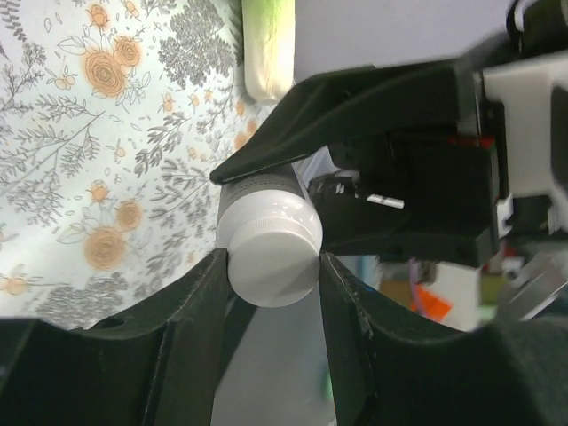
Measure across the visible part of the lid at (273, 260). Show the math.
True span ≈ 4.0 cm
Edge pixels: (273, 216), (273, 306)
Span in pixels = 306 - 216 = 90 px
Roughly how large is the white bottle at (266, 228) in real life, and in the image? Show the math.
True span ≈ 6.3 cm
Edge pixels: (249, 177), (292, 303)
Span in pixels = √((292 - 249)² + (303 - 177)²) = 133 px
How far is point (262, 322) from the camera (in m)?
0.54
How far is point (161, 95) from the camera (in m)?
0.40
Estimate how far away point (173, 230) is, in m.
0.40
